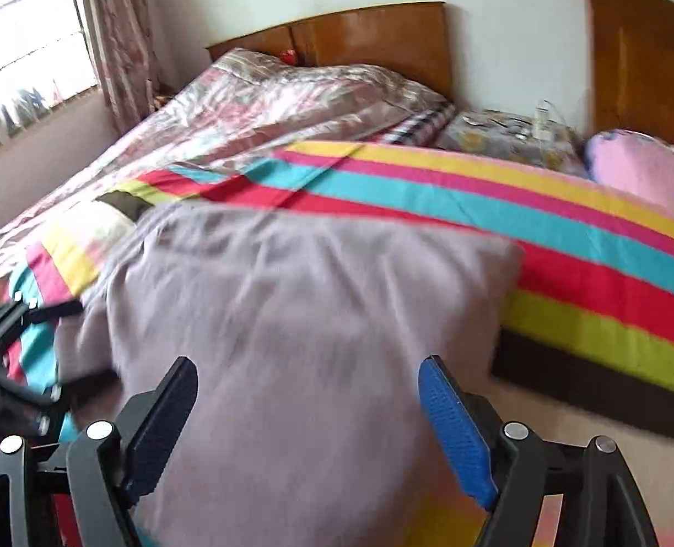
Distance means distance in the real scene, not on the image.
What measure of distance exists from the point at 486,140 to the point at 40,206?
179.1 cm

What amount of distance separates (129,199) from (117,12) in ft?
6.66

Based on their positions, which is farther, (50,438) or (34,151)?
(34,151)

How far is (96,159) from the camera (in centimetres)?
172.3

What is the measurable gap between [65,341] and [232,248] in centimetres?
15.8

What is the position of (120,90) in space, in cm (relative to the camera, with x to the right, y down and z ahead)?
(-135.2, -118.8, 161.4)

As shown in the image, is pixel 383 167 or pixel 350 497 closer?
pixel 350 497

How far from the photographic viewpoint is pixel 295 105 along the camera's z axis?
4.074 feet

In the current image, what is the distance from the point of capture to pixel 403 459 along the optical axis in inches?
5.21

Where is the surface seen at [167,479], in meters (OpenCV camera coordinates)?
(-0.081, 0.102, 0.129)

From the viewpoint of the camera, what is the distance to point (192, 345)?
7.42 inches

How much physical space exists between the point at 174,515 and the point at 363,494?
0.09 m

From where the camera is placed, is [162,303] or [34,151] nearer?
[162,303]

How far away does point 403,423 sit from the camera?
0.14m

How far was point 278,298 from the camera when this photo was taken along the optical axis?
0.20 m

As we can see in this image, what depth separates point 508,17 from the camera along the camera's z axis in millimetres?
943

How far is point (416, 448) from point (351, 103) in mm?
1232

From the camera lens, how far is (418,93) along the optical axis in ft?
4.02

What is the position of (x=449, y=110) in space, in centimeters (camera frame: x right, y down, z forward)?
(47.4, -66.6, 123.4)

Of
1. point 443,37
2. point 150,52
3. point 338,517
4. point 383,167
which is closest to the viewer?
point 338,517

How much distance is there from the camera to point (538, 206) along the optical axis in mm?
316

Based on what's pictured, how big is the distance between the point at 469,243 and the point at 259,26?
1.97 m

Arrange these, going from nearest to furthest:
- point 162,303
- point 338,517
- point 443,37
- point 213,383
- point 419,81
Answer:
point 338,517
point 213,383
point 162,303
point 443,37
point 419,81
